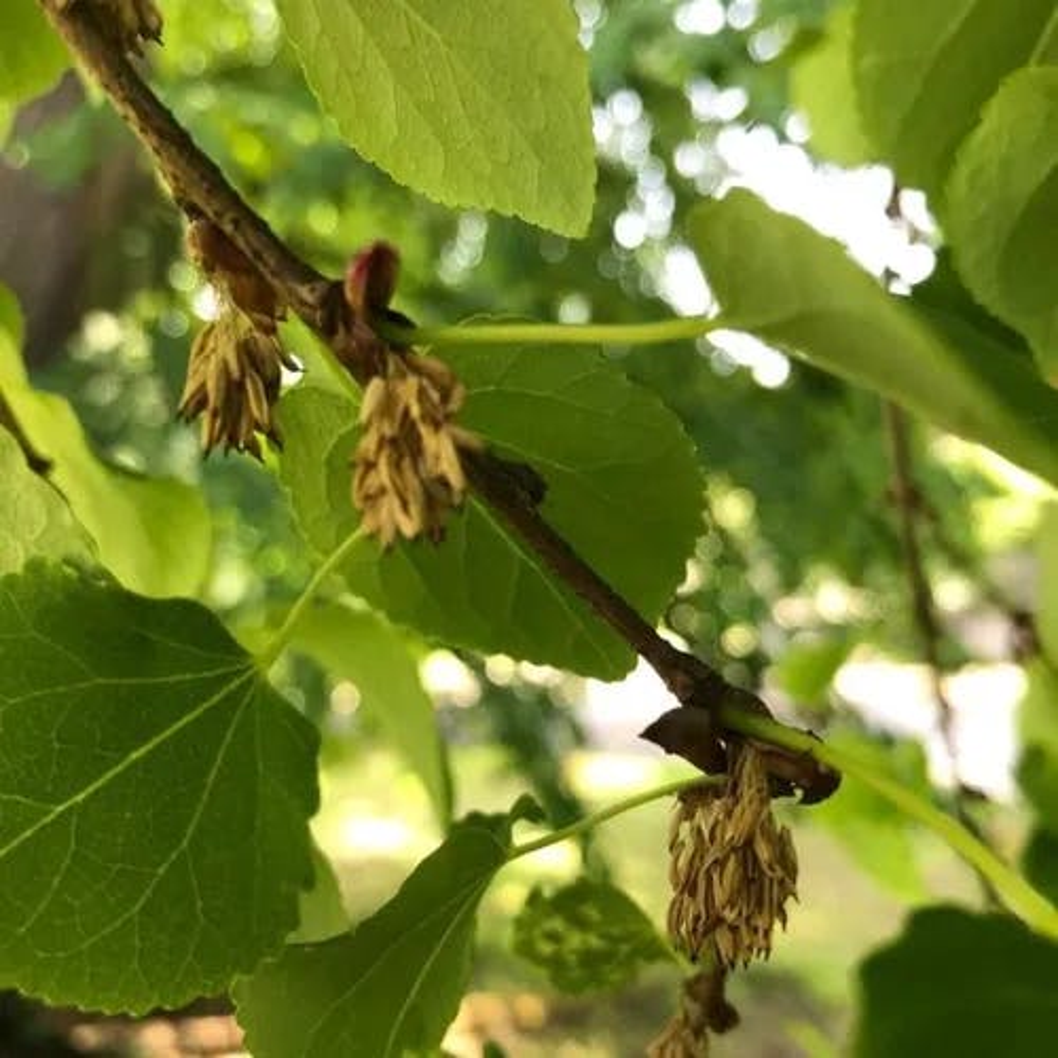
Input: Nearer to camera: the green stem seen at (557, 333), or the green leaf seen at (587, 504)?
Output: the green stem
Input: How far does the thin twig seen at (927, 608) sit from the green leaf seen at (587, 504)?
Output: around 20.0 centimetres
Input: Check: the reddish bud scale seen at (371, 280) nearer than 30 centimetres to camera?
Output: yes
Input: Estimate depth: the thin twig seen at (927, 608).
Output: around 47.0 centimetres
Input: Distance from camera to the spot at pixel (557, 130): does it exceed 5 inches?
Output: yes
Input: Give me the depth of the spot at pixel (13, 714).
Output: around 25.6 centimetres
